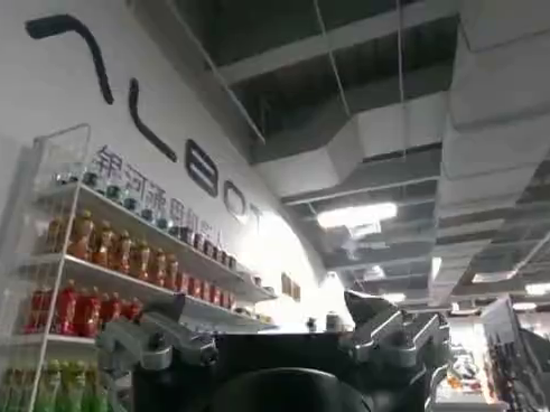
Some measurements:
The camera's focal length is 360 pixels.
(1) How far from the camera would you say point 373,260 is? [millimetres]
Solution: 2535 mm
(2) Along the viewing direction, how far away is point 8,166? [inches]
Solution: 24.0 in
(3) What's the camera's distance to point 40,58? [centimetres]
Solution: 72.3 cm
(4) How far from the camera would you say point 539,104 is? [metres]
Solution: 1.525 m
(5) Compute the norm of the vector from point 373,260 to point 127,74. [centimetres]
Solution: 201.8 cm
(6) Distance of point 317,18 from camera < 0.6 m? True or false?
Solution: False
